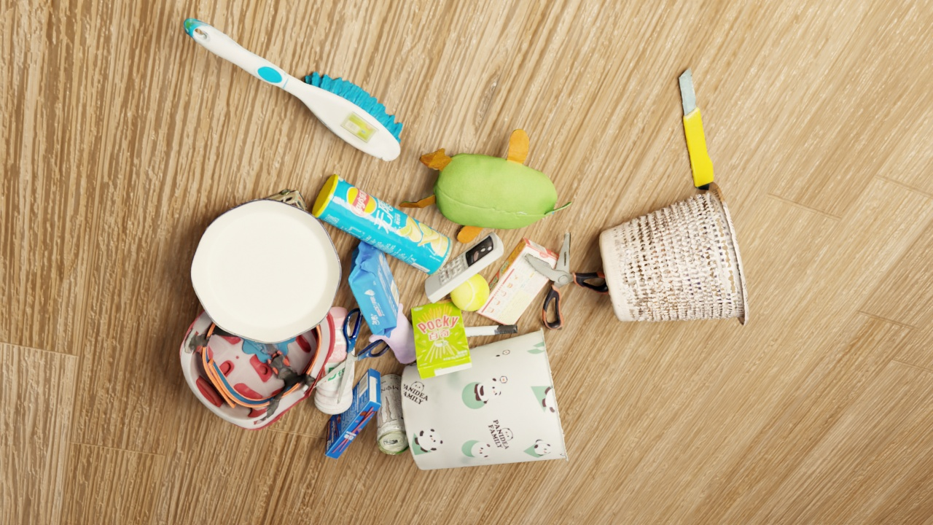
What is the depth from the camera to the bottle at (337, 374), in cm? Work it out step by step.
Opposite edges: (344, 312), (333, 414)
Physical size across the view ~ 17.7 cm
Size in pixels = sqrt((344 - 333)**2 + (414 - 312)**2) = 103 px
Focal length ~ 670 px
Depth = focal length * physical size / size in pixels = 670 * 17.7 / 103 = 115.1 cm
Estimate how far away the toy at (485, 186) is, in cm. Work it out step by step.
Opposite edges: (400, 205), (570, 202)
Physical size across the view ~ 25.4 cm
Size in pixels = sqrt((570 - 400)**2 + (205 - 202)**2) = 170 px
Depth = focal length * physical size / size in pixels = 670 * 25.4 / 170 = 100.1 cm
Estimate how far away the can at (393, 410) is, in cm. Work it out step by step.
Opposite edges: (385, 374), (394, 454)
Physical size across the view ~ 14.2 cm
Size in pixels = sqrt((394 - 385)**2 + (454 - 374)**2) = 81 px
Depth = focal length * physical size / size in pixels = 670 * 14.2 / 81 = 117.5 cm
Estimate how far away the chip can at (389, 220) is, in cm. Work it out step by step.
Opposite edges: (319, 191), (445, 261)
Physical size across the view ~ 22.0 cm
Size in pixels = sqrt((445 - 319)**2 + (261 - 191)**2) = 144 px
Depth = focal length * physical size / size in pixels = 670 * 22.0 / 144 = 102.4 cm
